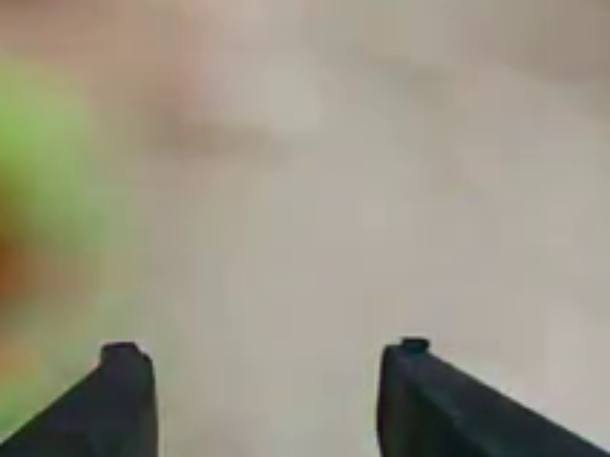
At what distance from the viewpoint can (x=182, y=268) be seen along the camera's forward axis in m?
0.428

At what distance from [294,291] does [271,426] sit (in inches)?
2.47

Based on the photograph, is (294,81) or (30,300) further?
(294,81)

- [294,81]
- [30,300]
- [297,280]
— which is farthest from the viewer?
[294,81]

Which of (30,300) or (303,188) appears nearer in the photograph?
(30,300)

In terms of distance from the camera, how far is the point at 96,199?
0.438 metres

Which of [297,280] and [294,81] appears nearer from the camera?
[297,280]

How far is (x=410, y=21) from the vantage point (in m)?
0.492

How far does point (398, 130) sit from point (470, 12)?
8.1cm

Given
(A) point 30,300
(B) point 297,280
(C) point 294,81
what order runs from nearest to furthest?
(A) point 30,300 < (B) point 297,280 < (C) point 294,81

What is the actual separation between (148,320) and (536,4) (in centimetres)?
26.2

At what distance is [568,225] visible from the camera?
0.453m

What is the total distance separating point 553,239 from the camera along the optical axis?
1.475 ft

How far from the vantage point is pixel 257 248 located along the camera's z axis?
0.436 m

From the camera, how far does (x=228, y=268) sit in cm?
43.0

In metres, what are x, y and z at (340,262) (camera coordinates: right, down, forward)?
(0.015, 0.016, 0.436)

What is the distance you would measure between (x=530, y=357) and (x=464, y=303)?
3.7cm

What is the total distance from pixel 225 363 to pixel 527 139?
0.606 ft

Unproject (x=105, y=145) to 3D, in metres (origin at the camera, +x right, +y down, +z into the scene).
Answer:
(-0.099, -0.041, 0.449)

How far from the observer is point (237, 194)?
44.5 cm

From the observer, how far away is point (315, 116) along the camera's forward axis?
0.465m

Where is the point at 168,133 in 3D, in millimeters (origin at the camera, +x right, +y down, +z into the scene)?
(-68, -47, 455)
